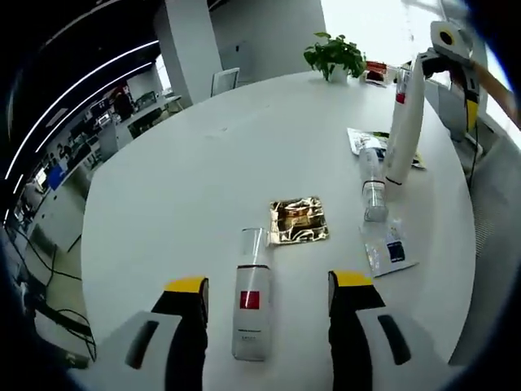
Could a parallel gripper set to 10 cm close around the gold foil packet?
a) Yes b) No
a) Yes
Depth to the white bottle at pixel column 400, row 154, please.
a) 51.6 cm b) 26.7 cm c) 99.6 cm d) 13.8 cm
d) 13.8 cm
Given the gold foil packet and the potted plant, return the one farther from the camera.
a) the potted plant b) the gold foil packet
a) the potted plant
